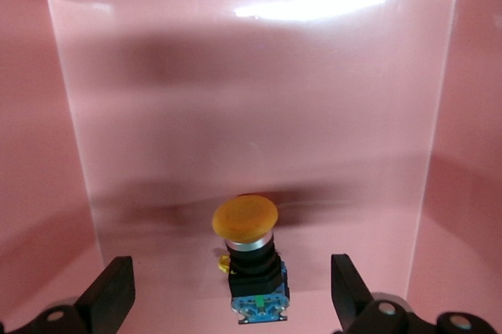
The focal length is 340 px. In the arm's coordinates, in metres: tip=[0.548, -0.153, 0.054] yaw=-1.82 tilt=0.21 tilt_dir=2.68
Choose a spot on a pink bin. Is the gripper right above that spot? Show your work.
Pink bin: at (254, 88)
Going straight down, the gripper lands at: (237, 231)
Error right in the picture ≈ 0.010 m
Error up in the picture ≈ 0.076 m
Picture right, in the arm's axes = (cos(yaw), sin(yaw)) = (cos(-1.82), sin(-1.82)) = (-0.247, -0.969)
Picture up, in the arm's axes = (-sin(yaw), cos(yaw)) = (0.969, -0.247)
Move = error right × picture right + error up × picture up = 0.010 × (-0.247, -0.969) + 0.076 × (0.969, -0.247) = (0.071, -0.028) m
New position = tip + move = (0.548, -0.153) + (0.071, -0.028) = (0.619, -0.181) m
Length of the move = √(0.071² + (-0.028)²) = 0.076 m
Lined up (within 0.02 m)? 0.076 ≥ 0.02, so no
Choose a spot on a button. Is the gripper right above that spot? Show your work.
Button: at (250, 266)
Going straight down, the gripper lands at: (237, 231)
Error right in the picture ≈ 0.007 m
Error up in the picture ≈ -0.025 m
Picture right, in the arm's axes = (cos(yaw), sin(yaw)) = (cos(-1.82), sin(-1.82)) = (-0.247, -0.969)
Picture up, in the arm's axes = (-sin(yaw), cos(yaw)) = (0.969, -0.247)
Move = error right × picture right + error up × picture up = 0.007 × (-0.247, -0.969) + (-0.025) × (0.969, -0.247) = (-0.026, -0.001) m
New position = tip + move = (0.548, -0.153) + (-0.026, -0.001) = (0.522, -0.154) m
Length of the move = √((-0.026)² + (-0.001)²) = 0.026 m
Lined up (within 0.02 m)? 0.026 ≥ 0.02, so no
